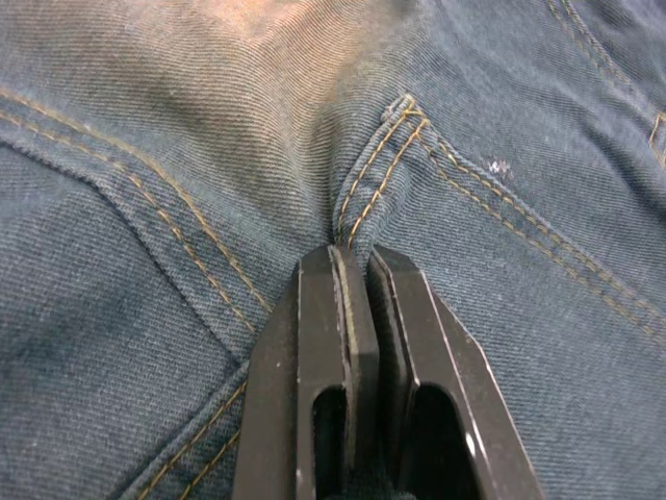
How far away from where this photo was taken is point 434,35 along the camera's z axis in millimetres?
124

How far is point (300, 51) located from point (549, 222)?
0.086 meters

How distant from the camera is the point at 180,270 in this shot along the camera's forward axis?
0.082 m

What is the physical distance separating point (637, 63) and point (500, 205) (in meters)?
0.094

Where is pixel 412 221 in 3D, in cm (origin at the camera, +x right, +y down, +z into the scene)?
(2.0, -0.7, 10.1)

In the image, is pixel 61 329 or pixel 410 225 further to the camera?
pixel 410 225

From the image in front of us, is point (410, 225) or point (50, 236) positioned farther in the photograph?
point (410, 225)

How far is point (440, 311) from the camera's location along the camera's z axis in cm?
6.8

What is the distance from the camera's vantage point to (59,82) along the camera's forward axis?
0.091 meters

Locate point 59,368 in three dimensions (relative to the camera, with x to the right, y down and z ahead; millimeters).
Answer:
(-48, 21, 72)

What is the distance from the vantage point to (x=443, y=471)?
0.186ft

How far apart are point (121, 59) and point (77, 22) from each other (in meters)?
0.014

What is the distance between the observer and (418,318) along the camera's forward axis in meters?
0.066

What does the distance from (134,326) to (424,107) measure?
88 mm

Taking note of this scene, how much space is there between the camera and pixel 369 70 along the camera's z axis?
0.113m

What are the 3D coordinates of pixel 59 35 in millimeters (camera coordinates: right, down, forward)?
(-63, -49, 93)

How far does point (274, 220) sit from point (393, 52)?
0.205 feet

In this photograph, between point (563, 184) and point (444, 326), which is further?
point (563, 184)

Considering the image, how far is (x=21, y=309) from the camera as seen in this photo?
6.9cm

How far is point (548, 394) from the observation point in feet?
0.307
